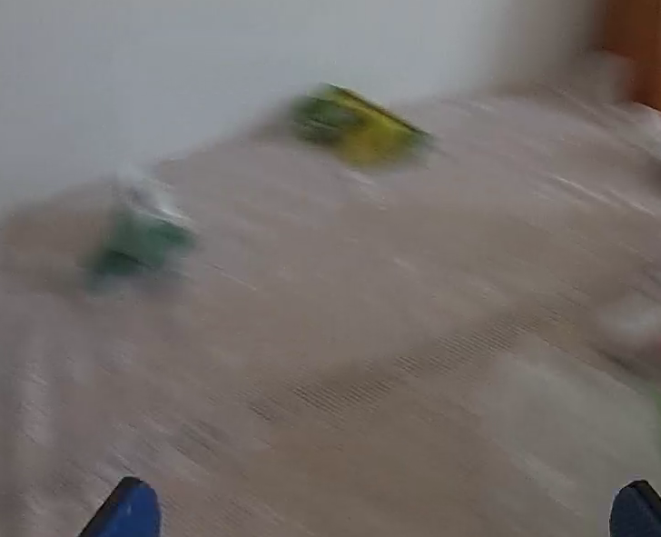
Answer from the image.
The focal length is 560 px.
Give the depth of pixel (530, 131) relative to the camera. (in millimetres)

484 mm

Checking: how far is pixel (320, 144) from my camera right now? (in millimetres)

481 mm

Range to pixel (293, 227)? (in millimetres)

390 mm

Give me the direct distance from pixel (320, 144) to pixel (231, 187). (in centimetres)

9.2 cm

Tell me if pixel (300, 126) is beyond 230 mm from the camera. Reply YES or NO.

YES

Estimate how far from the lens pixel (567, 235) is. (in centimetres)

36.5 cm

